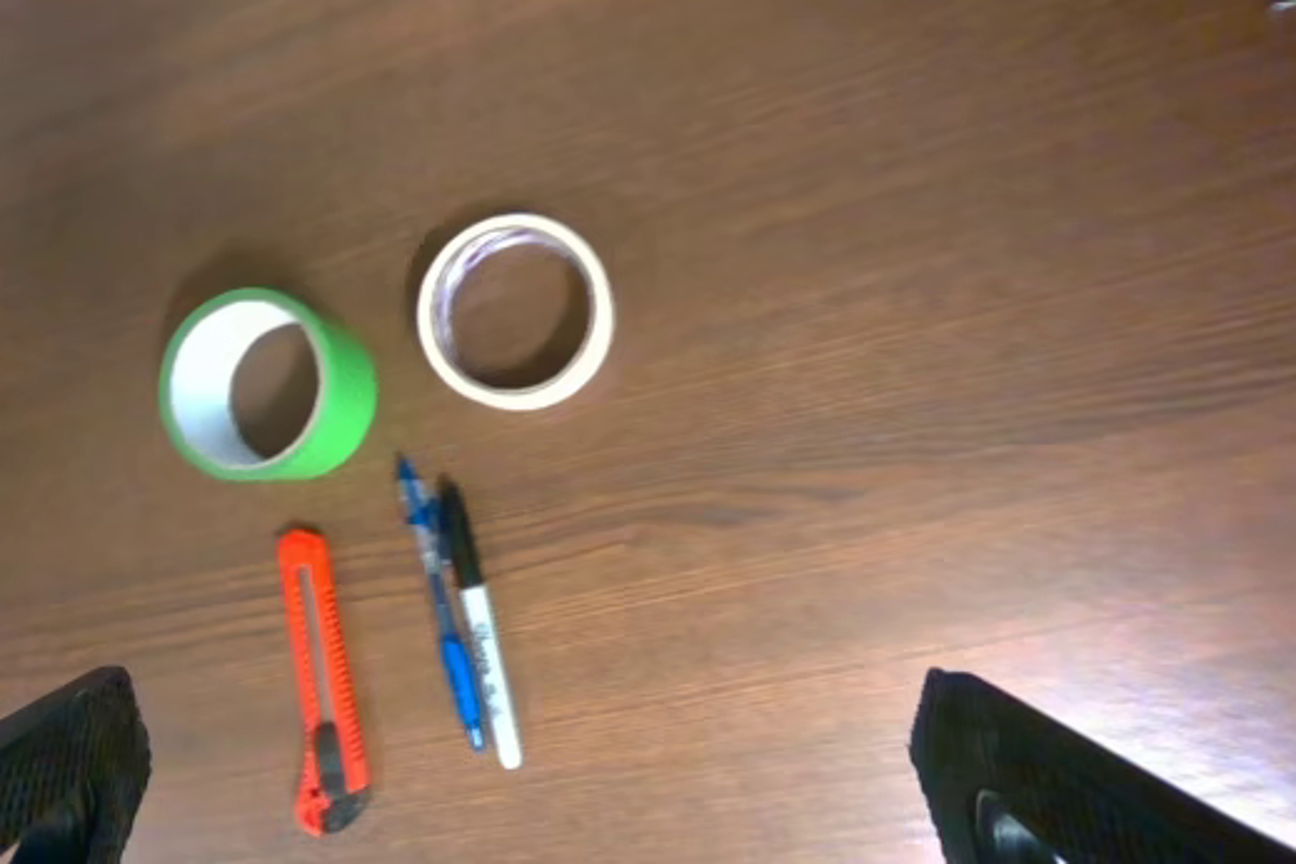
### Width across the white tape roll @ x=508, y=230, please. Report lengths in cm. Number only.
9.3

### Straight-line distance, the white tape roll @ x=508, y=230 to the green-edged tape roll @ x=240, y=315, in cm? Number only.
13.7

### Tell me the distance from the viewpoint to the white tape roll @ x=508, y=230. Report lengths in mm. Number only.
393

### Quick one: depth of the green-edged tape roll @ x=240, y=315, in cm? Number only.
39.7

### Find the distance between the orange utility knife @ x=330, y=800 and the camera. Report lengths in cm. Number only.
39.4

